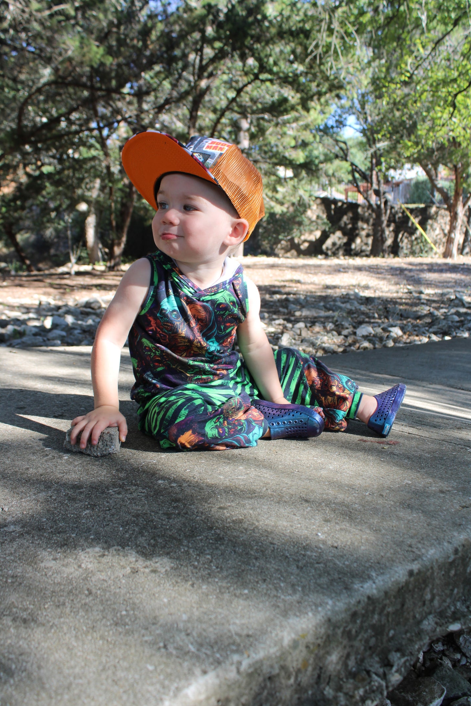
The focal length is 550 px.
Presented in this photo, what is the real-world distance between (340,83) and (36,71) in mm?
5082

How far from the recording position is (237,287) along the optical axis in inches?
82.1

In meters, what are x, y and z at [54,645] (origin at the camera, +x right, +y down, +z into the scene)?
(-0.30, 0.48, 0.90)

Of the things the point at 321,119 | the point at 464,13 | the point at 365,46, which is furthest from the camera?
the point at 321,119

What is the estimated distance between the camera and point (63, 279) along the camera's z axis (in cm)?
1029

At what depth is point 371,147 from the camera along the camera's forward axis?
19734 millimetres

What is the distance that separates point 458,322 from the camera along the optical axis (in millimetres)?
6002

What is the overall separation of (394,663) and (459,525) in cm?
39

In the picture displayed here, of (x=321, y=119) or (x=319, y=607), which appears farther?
(x=321, y=119)

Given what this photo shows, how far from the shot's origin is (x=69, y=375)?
2.92 m

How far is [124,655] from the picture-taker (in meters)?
0.89

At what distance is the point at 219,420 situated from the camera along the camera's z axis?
1.82 metres

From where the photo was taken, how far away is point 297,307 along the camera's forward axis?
21.9 feet

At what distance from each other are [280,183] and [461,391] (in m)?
12.6

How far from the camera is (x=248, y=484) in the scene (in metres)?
1.54

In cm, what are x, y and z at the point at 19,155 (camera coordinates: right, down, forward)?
(-355, -324, 907)

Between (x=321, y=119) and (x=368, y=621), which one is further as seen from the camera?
(x=321, y=119)

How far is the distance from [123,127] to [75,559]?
1279cm

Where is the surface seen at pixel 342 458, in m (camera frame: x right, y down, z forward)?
(0.35, 0.35, 1.81)

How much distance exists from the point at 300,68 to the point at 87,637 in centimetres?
1093

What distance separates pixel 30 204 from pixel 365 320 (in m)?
7.49

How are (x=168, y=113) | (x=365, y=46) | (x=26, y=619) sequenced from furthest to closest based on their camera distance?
(x=168, y=113) > (x=365, y=46) > (x=26, y=619)

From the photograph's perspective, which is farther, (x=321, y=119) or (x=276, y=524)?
(x=321, y=119)
